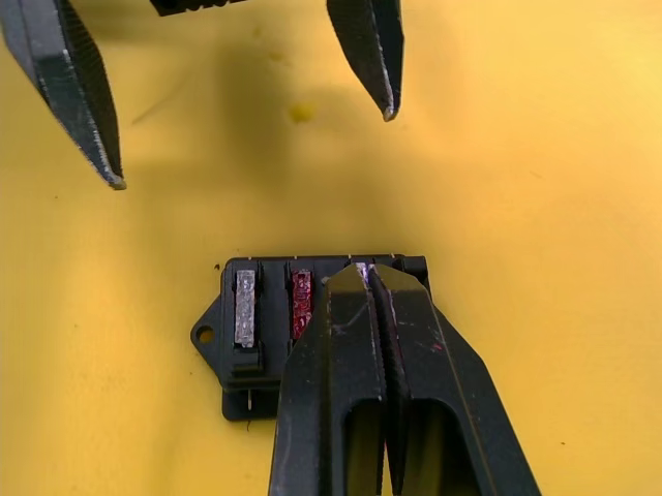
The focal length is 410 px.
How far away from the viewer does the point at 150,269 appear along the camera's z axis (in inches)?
5.22

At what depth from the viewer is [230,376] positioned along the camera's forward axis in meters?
0.11

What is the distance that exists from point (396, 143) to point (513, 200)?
0.05 meters

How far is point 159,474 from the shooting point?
4.24 inches

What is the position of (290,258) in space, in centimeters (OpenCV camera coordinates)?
(-1.4, 0.5, 13.2)

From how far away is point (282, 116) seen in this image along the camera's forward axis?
164 millimetres

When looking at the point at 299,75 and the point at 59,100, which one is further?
the point at 299,75

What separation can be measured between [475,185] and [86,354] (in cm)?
14.3

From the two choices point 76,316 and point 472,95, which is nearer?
point 76,316

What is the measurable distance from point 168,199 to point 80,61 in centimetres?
5.8

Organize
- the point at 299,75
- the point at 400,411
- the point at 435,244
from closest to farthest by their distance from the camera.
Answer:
the point at 400,411 → the point at 435,244 → the point at 299,75

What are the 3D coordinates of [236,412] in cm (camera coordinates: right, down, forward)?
(-2.7, 4.8, 11.4)

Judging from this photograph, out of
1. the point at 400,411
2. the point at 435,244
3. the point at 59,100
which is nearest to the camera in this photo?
the point at 400,411

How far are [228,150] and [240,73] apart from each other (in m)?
0.04

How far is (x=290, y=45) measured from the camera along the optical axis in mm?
182

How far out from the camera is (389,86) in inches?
4.24

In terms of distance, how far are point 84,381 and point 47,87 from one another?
8.1 cm

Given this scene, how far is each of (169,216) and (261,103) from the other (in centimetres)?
6.1

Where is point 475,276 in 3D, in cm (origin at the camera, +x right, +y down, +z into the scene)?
(4.8, 1.1, 13.6)

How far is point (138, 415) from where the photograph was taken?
0.11 metres

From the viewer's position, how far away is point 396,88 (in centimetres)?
10.8

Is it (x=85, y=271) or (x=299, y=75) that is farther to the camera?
(x=299, y=75)

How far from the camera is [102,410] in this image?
0.373ft
